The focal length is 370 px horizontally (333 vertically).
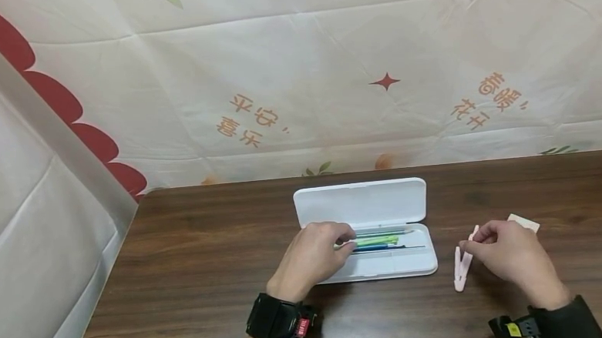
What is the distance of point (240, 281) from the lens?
57.7cm

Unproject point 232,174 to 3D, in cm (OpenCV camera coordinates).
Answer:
(-13.1, 1.1, 72.2)

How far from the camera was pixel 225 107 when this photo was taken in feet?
1.858

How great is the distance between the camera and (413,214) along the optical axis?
56.5 cm

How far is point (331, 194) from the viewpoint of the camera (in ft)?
1.846

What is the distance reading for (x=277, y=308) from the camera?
414 millimetres

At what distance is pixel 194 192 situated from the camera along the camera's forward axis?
0.755 metres

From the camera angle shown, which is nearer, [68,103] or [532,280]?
[532,280]

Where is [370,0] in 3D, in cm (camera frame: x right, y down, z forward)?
(8.3, -22.4, 43.3)

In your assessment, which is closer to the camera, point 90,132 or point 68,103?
point 68,103

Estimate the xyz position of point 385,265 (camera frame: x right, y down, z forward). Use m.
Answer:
(0.126, 0.159, 0.539)

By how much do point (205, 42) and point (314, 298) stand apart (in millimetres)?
421

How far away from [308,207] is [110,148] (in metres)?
0.377

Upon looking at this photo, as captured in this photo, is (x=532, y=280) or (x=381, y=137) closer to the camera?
(x=532, y=280)

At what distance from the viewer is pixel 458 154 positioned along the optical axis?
2.161 ft

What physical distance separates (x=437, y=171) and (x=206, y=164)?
16.91 inches

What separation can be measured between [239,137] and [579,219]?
565 millimetres

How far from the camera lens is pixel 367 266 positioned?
54.3 centimetres

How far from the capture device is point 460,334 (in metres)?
0.463

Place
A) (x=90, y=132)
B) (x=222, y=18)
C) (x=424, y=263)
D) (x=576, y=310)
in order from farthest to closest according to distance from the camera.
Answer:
(x=90, y=132)
(x=424, y=263)
(x=222, y=18)
(x=576, y=310)

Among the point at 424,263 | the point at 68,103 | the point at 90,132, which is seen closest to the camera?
the point at 424,263

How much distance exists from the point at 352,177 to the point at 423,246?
22.2cm

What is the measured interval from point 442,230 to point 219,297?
365mm
